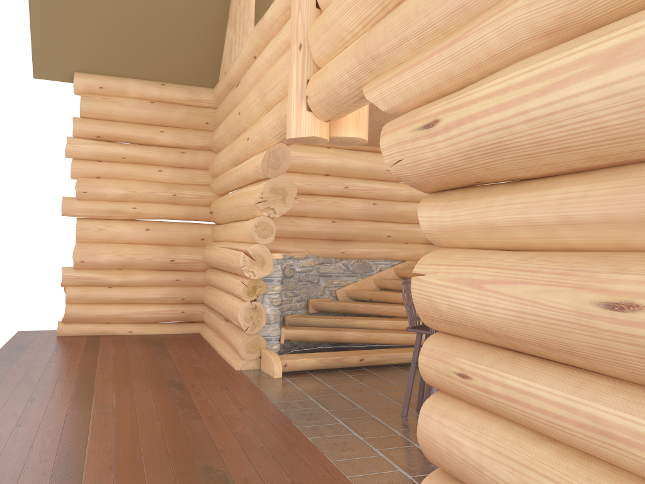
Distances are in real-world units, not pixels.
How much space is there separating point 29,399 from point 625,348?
556cm

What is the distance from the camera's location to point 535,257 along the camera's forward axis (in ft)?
7.51

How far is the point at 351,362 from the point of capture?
7.32 meters

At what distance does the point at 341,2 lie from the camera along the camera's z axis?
13.9ft

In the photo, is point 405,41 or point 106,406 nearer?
point 405,41

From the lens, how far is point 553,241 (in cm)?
229

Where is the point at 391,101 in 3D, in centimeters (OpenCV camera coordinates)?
(44, -89, 355)

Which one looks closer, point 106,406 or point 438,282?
point 438,282

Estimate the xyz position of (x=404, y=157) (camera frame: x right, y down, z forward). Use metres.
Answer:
(0.46, -0.47, 3.13)

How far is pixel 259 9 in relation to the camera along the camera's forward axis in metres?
9.37

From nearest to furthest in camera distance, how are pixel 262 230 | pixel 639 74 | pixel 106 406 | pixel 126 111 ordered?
pixel 639 74
pixel 106 406
pixel 262 230
pixel 126 111

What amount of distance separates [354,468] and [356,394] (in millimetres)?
2062

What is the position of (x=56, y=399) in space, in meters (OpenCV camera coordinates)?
(-2.67, 1.58, 5.60)

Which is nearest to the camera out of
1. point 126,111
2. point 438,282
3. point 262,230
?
point 438,282

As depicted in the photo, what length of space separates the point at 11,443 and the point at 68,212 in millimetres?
5600

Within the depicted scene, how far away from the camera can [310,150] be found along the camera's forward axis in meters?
8.69

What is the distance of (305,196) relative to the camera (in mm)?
8765

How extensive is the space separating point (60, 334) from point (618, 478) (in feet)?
29.9

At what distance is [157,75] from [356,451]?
7.60 meters

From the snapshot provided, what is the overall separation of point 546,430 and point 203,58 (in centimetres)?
896

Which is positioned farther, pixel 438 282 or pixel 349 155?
pixel 349 155

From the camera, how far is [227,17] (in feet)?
30.6

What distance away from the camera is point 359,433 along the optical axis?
15.9ft
